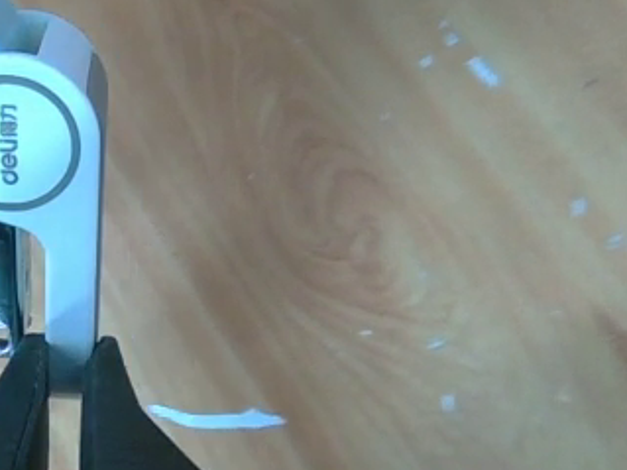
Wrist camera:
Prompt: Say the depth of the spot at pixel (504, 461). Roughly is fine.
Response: 22 cm

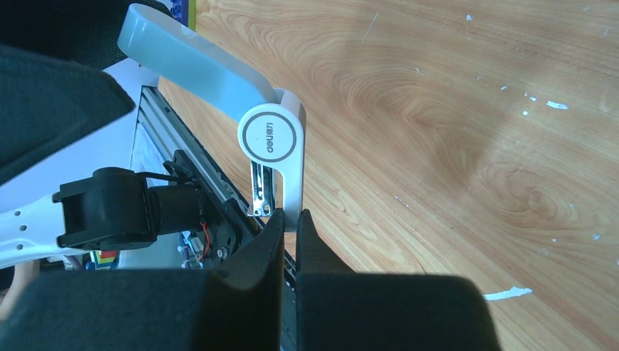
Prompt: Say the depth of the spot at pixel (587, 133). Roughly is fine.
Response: 15 cm

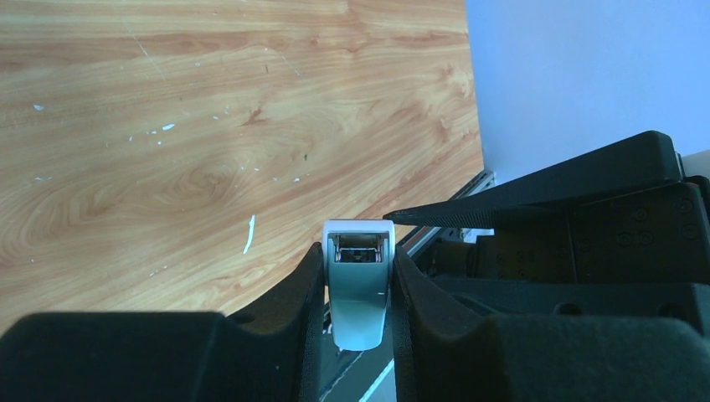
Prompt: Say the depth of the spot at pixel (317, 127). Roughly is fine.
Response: 37 cm

